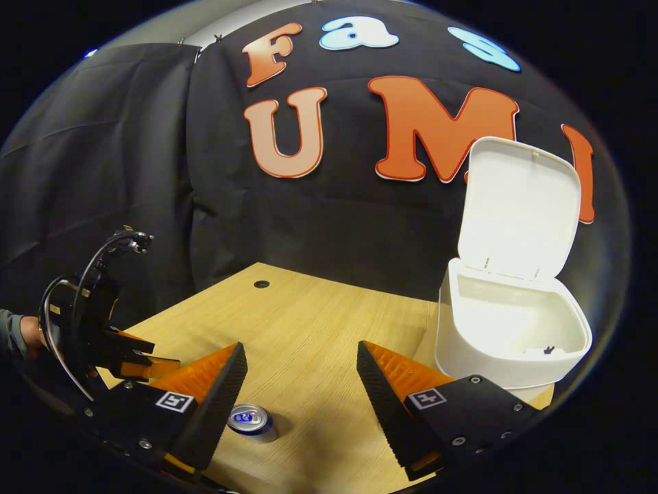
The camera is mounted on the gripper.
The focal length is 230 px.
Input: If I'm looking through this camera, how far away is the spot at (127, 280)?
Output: ~56.5 cm
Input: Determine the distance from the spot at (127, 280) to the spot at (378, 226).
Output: ~91.5 cm
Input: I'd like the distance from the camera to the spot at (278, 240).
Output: ~75.5 cm
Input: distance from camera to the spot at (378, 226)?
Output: ~55.2 cm
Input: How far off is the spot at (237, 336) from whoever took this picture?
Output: ~43.3 cm
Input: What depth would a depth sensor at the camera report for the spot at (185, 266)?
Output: ~68.2 cm
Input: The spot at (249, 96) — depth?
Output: ~51.4 cm
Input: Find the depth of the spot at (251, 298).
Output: ~59.9 cm
